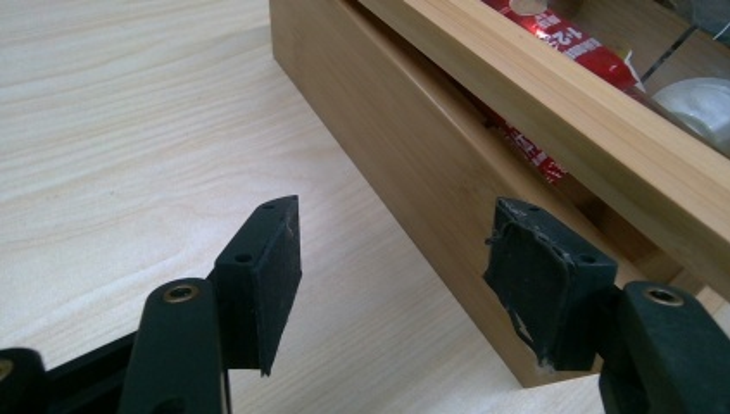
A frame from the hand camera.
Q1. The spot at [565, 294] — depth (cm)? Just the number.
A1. 7.0

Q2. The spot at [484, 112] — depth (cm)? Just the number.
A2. 12.7

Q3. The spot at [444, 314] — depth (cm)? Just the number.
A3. 16.5

